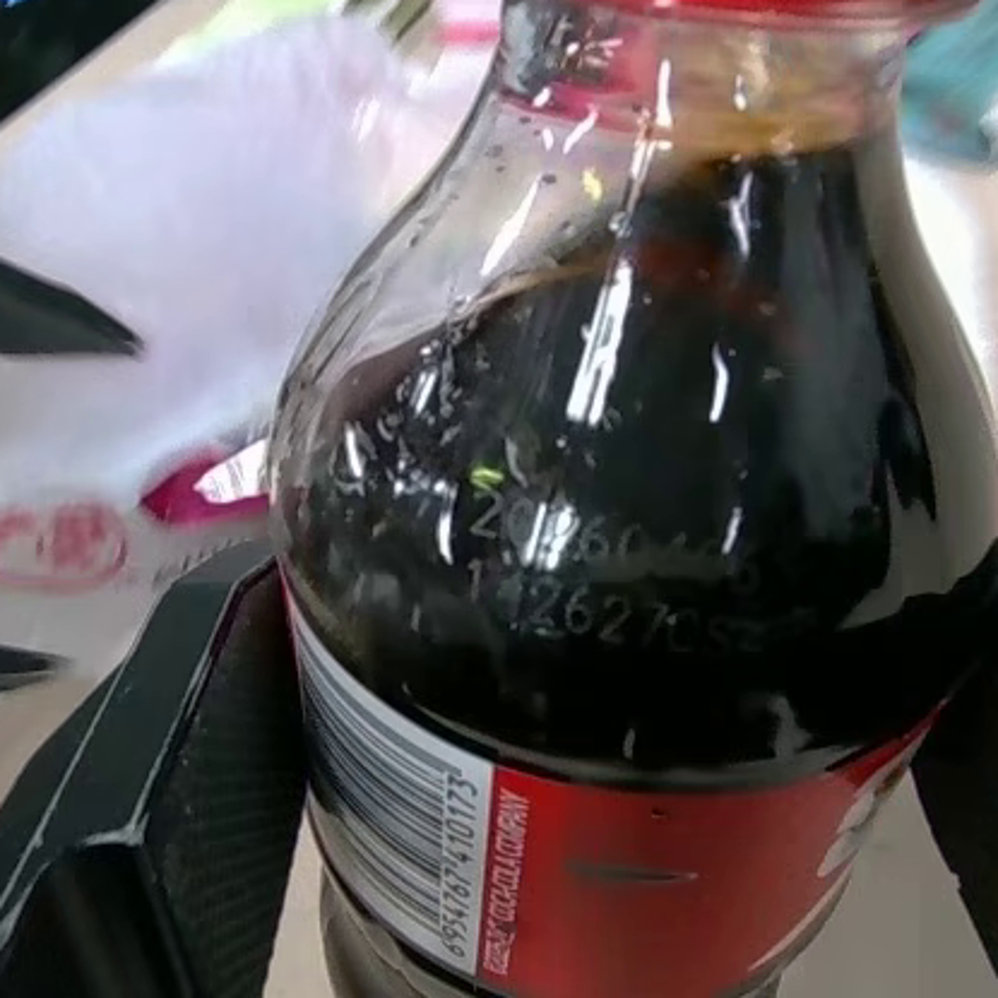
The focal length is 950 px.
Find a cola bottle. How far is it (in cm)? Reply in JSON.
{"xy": [573, 734], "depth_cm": 5.9}
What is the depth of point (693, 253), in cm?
6.2
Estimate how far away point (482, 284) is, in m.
0.07
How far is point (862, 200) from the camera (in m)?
0.06
